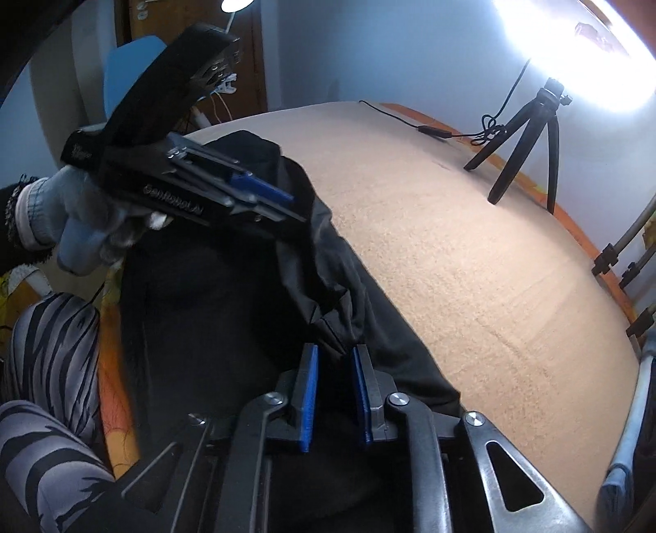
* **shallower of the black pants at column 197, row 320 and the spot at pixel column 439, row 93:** black pants at column 197, row 320
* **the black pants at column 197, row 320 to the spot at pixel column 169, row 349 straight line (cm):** 3.0
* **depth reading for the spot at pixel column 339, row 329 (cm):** 13.1
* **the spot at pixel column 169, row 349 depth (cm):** 14.7
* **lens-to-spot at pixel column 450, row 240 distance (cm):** 21.0
